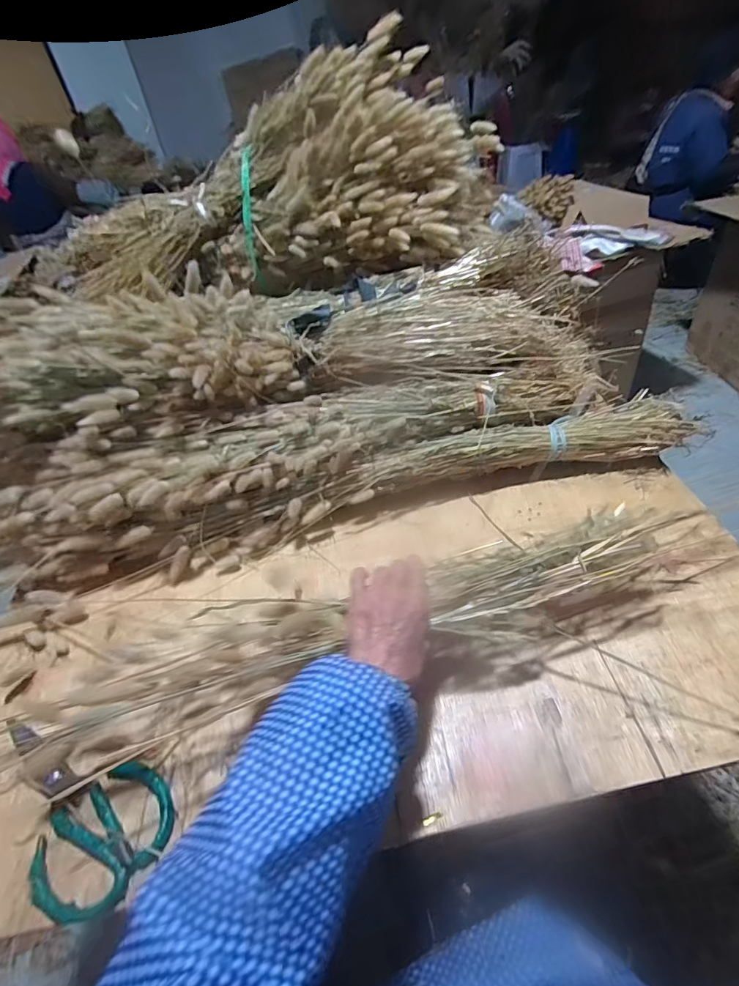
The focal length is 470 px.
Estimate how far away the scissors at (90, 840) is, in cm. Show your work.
Edges: (38, 734), (39, 911)
True span across the line of sight ≈ 16.1 cm
Span in pixels = √((39 − 38)² + (911 − 734)²) = 177 px
Distance from the camera = focal length × true span ÷ span in pixels = 470 × 16.1 ÷ 177 = 42.8 cm
